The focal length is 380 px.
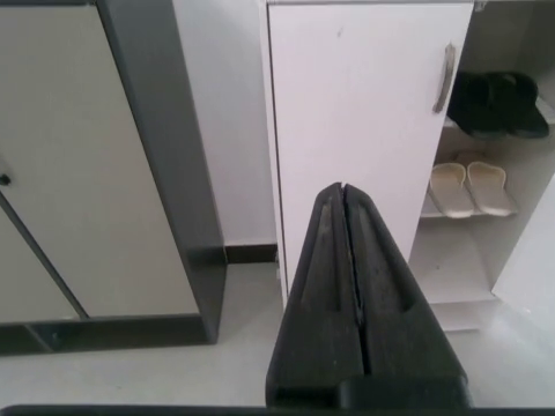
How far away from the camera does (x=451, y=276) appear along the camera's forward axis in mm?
945

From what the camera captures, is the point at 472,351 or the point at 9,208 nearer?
the point at 9,208

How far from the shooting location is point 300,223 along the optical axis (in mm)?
702

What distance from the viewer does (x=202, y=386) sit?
94.9cm

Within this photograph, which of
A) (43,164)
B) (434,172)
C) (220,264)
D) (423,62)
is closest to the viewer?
(423,62)

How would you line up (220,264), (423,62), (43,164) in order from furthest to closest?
1. (220,264)
2. (43,164)
3. (423,62)

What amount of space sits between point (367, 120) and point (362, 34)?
0.413 feet

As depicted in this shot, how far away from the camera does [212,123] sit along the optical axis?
35.80 inches

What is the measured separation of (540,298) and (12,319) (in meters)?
1.19

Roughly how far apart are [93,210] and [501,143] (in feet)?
2.85

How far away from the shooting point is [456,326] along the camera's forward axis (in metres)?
0.97

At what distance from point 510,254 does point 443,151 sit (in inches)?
11.56

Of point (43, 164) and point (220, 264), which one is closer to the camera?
point (43, 164)

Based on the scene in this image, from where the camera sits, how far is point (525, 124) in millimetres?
615

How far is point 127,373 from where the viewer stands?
98.5cm

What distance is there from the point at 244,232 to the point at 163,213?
1.586 feet

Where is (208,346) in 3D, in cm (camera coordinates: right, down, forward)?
(-18.1, 36.6, 102.1)

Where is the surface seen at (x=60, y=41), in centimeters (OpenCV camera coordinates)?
(-26.5, -20.5, 49.7)

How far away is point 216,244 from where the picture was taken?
1.06 m

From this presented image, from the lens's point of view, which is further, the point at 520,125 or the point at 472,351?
the point at 472,351

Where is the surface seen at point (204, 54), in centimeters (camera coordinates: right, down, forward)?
(-15.0, -31.4, 80.7)

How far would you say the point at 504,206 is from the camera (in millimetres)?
785

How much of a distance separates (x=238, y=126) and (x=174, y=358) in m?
0.61
